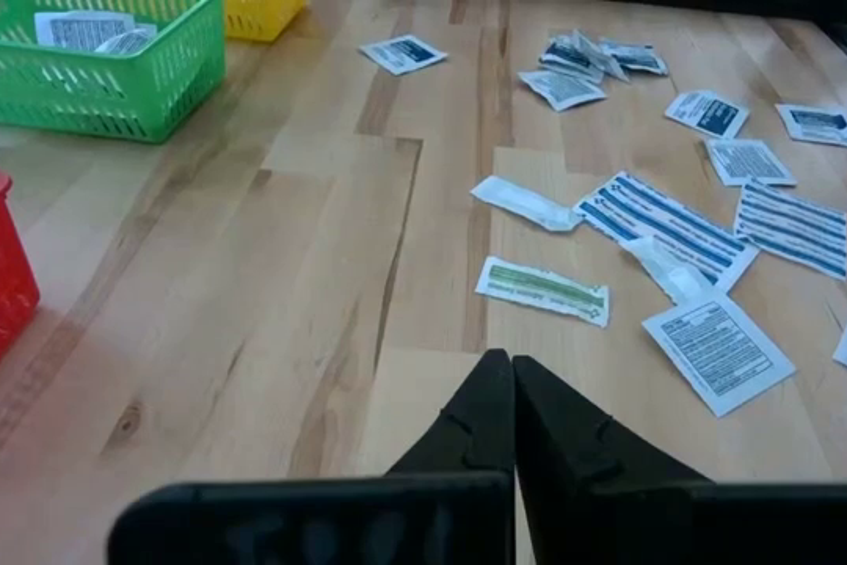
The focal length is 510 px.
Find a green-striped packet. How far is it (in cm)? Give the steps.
Location: (534, 287)
Edges: (482, 273), (607, 308)
Apparent size = √((607 − 482)² + (308 − 273)²) = 130 px
Real size ≈ 6.0 cm
Distance from the camera = focal length × real size ÷ apparent size = 510 × 6.0 ÷ 130 = 23.5 cm
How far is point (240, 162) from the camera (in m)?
0.28
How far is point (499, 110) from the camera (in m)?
0.34
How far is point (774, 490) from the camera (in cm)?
3.5
